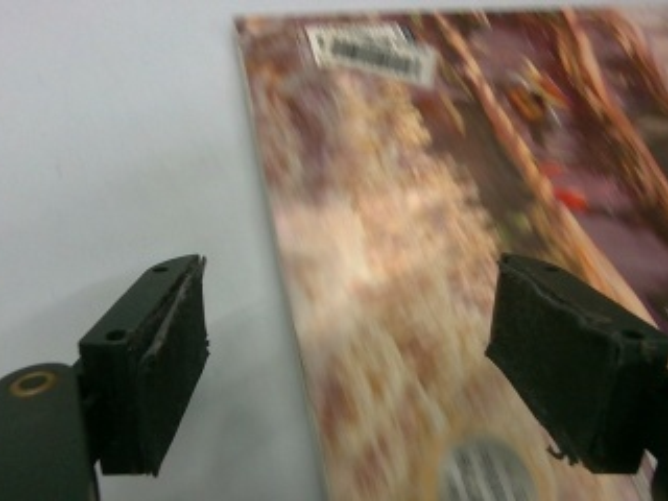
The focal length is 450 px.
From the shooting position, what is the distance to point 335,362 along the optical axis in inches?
4.52

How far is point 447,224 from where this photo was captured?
13.5 cm

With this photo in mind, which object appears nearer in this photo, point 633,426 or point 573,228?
point 633,426

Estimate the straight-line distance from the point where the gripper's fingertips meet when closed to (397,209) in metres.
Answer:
0.032

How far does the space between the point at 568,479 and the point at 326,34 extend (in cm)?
15.4

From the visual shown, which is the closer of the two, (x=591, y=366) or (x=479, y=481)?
(x=591, y=366)

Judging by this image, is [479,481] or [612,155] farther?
[612,155]

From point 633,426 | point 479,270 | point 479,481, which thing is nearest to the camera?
point 633,426

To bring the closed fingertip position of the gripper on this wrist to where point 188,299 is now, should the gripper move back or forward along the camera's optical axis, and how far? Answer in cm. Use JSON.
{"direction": "back", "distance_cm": 3.3}

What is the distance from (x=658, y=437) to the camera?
66mm

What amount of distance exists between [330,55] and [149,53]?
64 millimetres

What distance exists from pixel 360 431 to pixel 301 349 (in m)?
0.024

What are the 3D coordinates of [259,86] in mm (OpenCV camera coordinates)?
(-25, -55, 150)

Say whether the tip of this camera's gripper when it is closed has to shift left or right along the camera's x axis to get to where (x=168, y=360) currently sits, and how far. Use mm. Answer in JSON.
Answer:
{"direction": "left", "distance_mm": 31}

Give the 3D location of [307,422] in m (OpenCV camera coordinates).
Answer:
(-0.007, 0.042, 0.111)

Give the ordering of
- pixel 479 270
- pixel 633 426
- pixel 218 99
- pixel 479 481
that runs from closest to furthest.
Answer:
pixel 633 426 → pixel 479 481 → pixel 479 270 → pixel 218 99

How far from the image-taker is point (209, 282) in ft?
0.403

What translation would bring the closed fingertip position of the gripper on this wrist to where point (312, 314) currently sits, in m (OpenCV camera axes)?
(-0.010, 0.009, 0.007)

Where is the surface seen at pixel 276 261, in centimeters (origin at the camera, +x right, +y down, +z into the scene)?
(-1.6, 0.3, 12.9)

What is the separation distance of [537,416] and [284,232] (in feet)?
0.254

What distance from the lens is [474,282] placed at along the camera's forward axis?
12.8 cm

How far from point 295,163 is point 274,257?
0.100 feet

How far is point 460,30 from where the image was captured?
176 mm

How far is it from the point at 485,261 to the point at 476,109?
0.058 meters

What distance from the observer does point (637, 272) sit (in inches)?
5.43

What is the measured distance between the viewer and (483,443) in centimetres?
11.0

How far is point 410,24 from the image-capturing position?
0.173 meters
